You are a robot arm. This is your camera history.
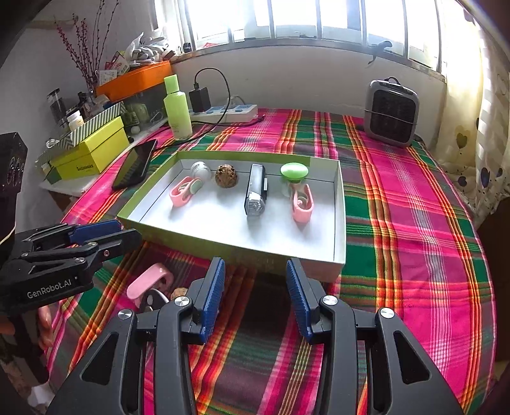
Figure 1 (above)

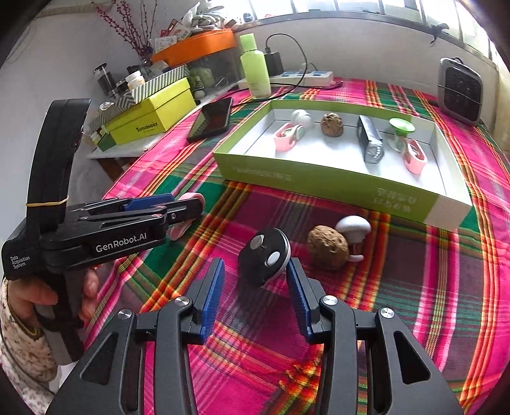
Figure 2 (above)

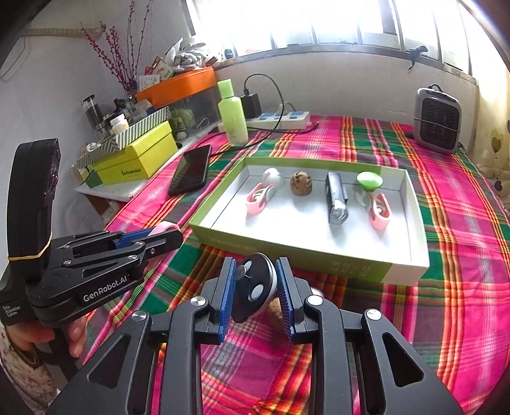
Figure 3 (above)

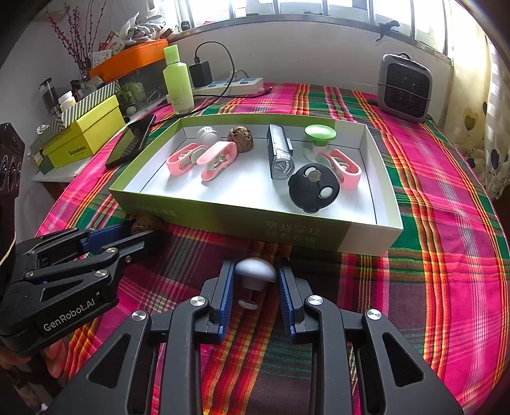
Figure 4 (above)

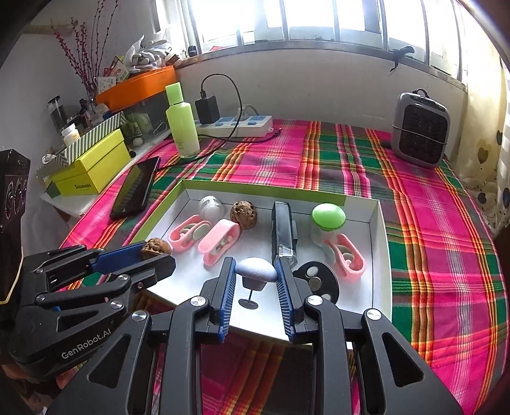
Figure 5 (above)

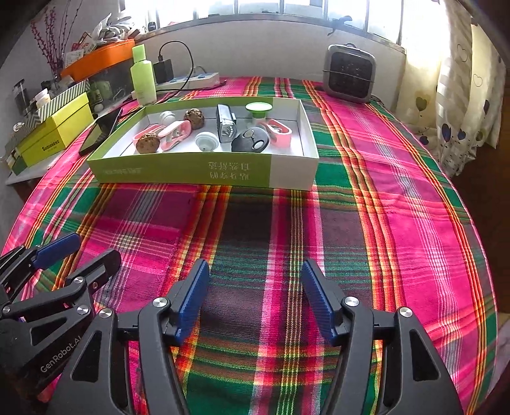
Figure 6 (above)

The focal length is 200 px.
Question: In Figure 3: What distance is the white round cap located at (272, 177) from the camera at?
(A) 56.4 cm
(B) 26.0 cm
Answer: B

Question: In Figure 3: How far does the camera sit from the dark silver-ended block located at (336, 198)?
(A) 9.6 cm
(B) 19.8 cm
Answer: B

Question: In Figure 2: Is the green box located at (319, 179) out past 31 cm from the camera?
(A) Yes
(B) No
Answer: B

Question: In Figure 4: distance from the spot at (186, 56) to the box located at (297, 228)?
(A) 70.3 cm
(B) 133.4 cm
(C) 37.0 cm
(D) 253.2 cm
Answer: A

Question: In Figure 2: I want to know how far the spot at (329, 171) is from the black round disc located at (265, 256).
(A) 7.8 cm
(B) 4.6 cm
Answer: A

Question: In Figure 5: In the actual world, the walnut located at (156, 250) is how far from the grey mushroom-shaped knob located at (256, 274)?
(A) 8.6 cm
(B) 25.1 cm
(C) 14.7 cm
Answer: A

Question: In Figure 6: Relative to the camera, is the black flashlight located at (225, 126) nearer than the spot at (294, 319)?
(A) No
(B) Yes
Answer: A

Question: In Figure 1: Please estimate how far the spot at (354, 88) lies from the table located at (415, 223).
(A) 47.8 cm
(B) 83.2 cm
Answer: A

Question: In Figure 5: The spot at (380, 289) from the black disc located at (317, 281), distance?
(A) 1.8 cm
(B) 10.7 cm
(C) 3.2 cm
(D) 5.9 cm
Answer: D

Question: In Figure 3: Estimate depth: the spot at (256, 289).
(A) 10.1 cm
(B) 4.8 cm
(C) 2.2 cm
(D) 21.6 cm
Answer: A

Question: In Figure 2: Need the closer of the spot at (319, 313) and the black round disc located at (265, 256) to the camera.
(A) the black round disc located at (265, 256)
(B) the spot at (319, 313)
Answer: B

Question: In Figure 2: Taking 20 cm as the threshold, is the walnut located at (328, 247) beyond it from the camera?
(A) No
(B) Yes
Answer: A

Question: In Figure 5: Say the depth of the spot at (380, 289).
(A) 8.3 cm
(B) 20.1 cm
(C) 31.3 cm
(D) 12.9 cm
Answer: D

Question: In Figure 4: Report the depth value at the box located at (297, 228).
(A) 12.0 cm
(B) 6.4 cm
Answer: A

